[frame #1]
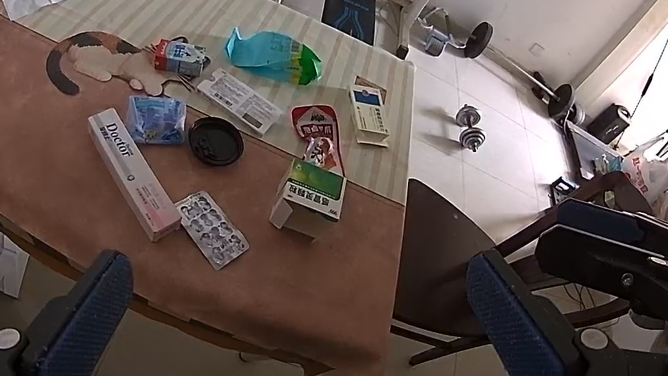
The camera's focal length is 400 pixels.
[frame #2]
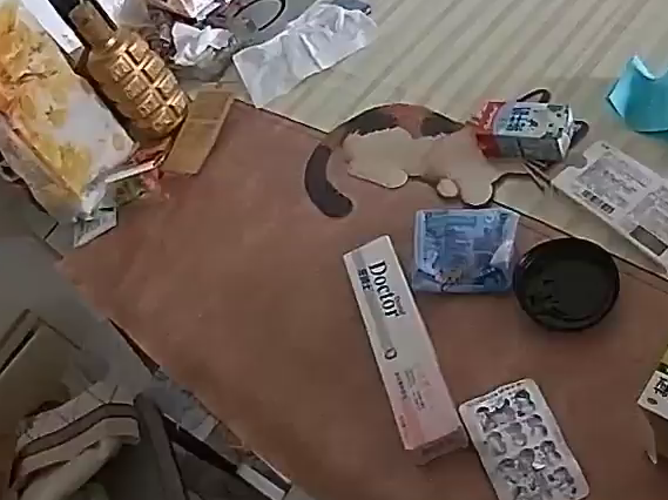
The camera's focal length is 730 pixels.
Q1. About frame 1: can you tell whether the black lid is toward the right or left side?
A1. left

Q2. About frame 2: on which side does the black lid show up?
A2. right

